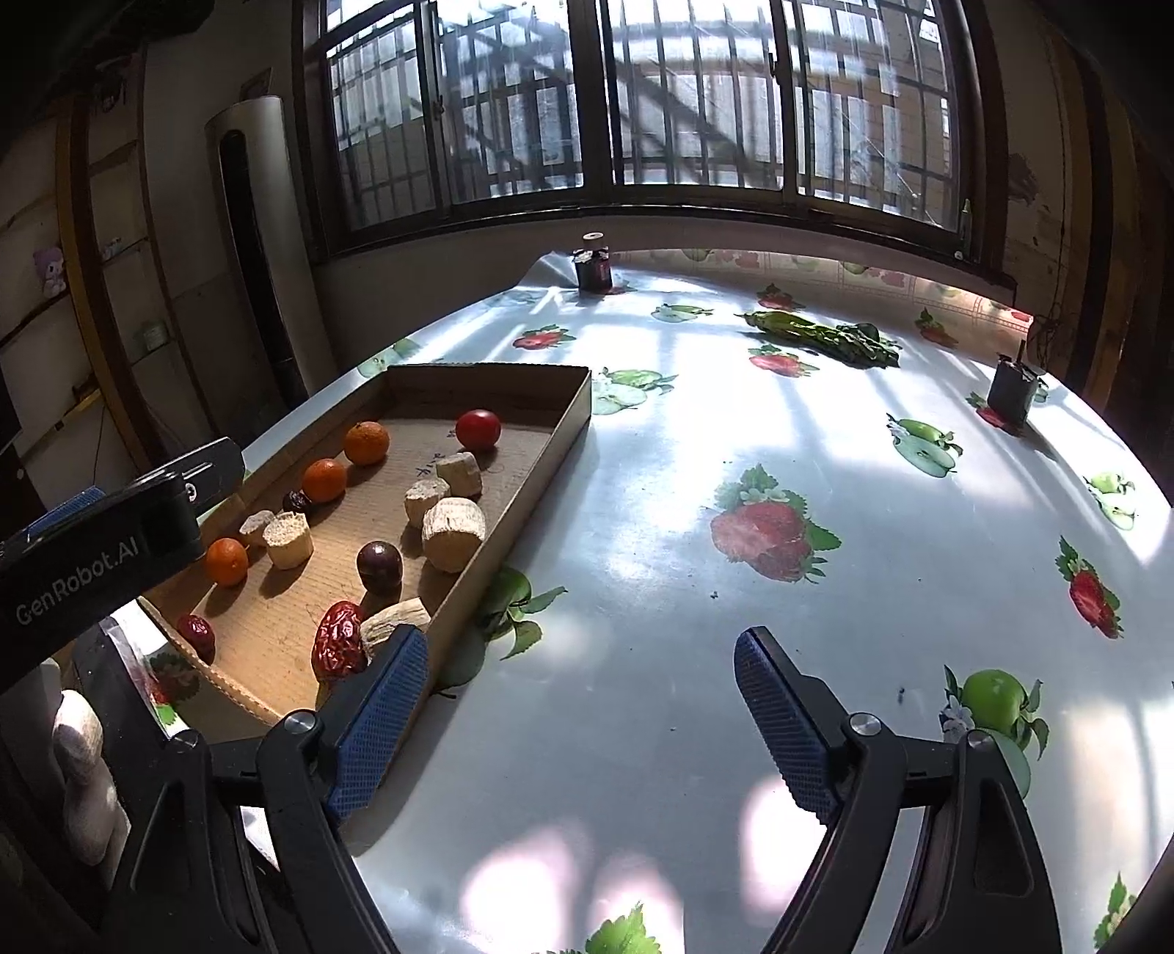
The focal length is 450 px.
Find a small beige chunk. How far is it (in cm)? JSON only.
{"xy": [454, 525], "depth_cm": 20.8}
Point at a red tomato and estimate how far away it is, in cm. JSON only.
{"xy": [478, 428], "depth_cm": 29.7}
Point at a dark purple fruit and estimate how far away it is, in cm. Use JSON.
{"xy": [381, 564], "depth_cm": 20.2}
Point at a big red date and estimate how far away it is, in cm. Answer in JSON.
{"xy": [336, 657], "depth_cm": 15.9}
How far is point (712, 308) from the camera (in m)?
0.565
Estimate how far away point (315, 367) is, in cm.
167.0
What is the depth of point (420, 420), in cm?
36.0
